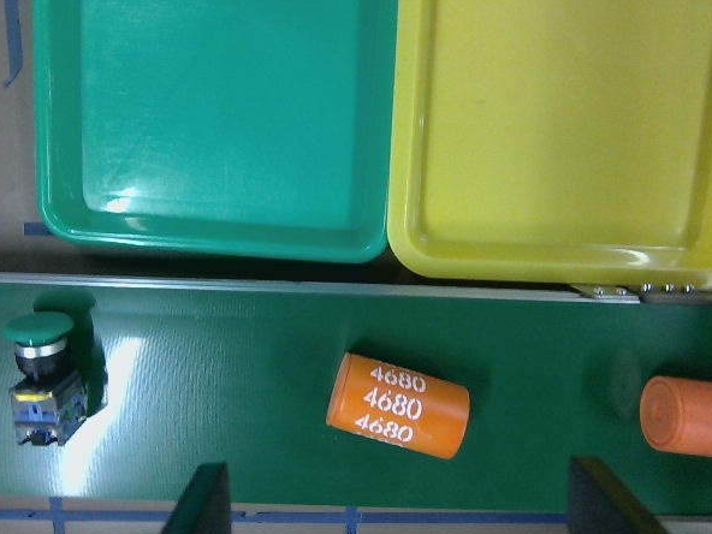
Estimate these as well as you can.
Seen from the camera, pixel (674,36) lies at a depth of 15.5 inches.
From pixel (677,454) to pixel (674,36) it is 11.4 inches.
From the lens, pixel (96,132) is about 15.9 inches away.
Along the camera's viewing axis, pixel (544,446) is 14.8 inches out.
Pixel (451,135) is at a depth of 15.9 inches.
